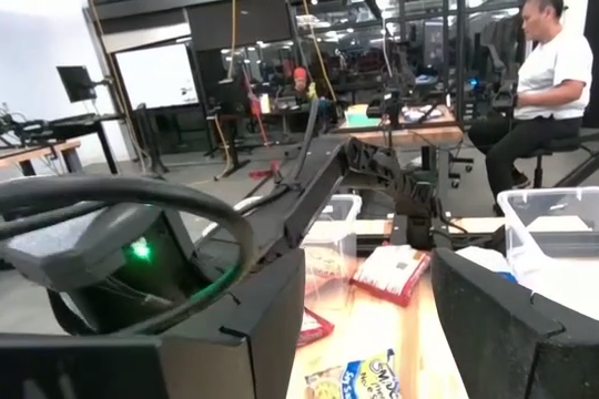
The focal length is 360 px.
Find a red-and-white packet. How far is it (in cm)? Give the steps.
Pixel: (391, 270)
Edges: (368, 258), (416, 282)
Apparent span = √((416 - 368)² + (282 - 258)²) = 54 px
True span ≈ 10.2 cm
Distance from the camera = focal length · true span / apparent span = 360 · 10.2 / 54 = 68.0 cm
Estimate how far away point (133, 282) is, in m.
0.206
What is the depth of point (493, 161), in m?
2.183
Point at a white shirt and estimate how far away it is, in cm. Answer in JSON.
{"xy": [558, 62], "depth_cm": 179.8}
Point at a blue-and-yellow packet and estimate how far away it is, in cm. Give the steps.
Pixel: (361, 380)
Edges: (314, 374), (394, 374)
Apparent span = 394 - 314 = 80 px
True span ≈ 10.9 cm
Distance from the camera = focal length · true span / apparent span = 360 · 10.9 / 80 = 49.0 cm
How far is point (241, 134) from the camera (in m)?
4.969
